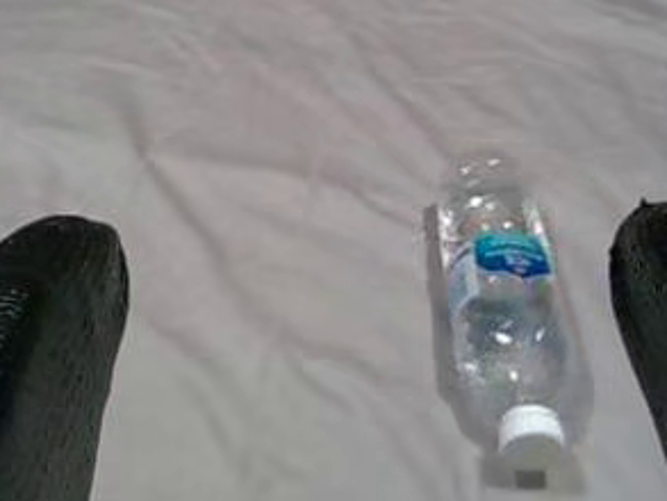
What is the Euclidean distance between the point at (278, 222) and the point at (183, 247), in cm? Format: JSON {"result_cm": 5.9}
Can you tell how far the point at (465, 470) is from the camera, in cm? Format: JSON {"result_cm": 43.4}
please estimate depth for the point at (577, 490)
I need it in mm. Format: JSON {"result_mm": 424}
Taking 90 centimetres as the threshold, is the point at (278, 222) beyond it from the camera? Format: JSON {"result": false}
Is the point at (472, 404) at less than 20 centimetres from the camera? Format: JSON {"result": false}
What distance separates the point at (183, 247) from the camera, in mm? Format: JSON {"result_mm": 550}
